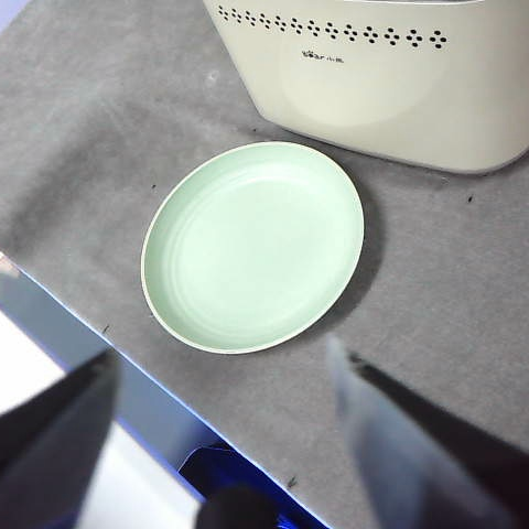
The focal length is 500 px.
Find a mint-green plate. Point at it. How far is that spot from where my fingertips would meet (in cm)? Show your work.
Where the fingertips would meet: at (228, 358), depth ≈ 13.4 cm
Mint-green plate: at (254, 243), depth ≈ 43.6 cm
Ahead = object depth - fingertip depth = 43.6 - 13.4 = 30.2 cm
Right of the fingertips ≈ 2.2 cm
Down from the fingertips ≈ -4.3 cm
Total distance = √(ahead² + right² + down²) = √(30.2² + 2.2² + (-4.3)²) = 30.6 cm
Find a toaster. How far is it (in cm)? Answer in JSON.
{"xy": [449, 85], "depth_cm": 30.5}
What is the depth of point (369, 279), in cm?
38.6
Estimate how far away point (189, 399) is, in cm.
40.2
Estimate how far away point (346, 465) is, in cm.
33.6
